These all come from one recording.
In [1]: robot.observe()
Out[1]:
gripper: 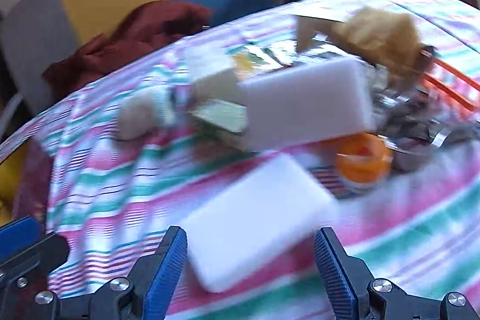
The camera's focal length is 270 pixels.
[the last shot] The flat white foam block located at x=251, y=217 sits 17cm from the camera.
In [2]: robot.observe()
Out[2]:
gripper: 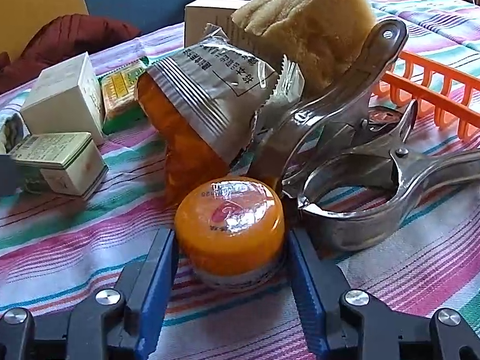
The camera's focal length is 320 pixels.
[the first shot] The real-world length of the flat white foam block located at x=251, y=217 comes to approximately 10cm.
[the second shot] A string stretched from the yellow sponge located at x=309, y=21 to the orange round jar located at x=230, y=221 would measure 10cm.
